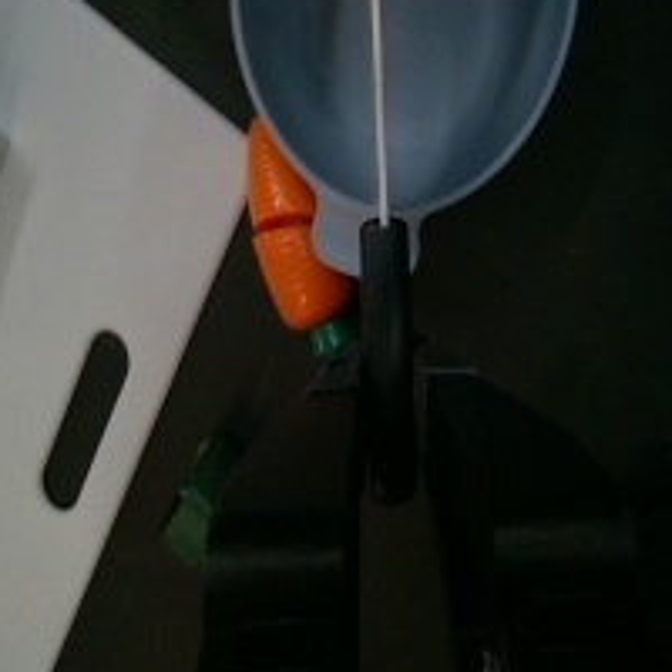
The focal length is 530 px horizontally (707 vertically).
Can you see the carrot?
yes
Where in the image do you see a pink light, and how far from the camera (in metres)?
no pink light in view
Estimate how far from the lens the blue bowl at (x=468, y=25) is.
0.218 metres
For this image, determine the depth of the point at (x=525, y=445).
0.086 metres
Give me the range from the camera to the point at (x=498, y=139).
0.196 metres
